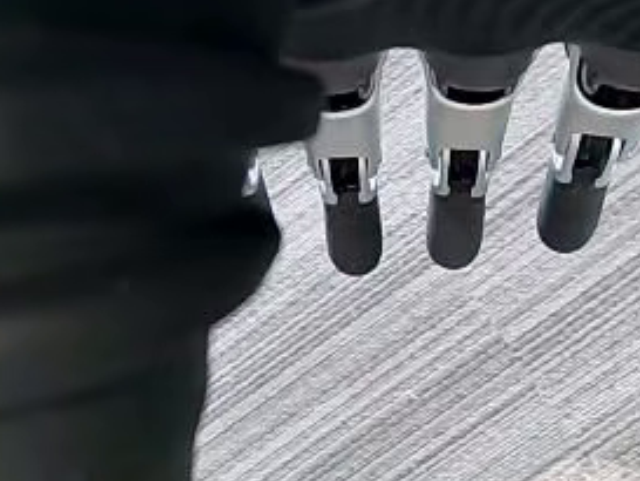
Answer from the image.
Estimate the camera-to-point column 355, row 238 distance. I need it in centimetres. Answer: 18.9 centimetres.
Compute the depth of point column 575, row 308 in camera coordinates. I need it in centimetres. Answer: 56.4 centimetres.
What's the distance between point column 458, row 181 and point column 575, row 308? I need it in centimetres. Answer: 43.9 centimetres.
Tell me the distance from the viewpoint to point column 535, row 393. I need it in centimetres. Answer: 55.9 centimetres.
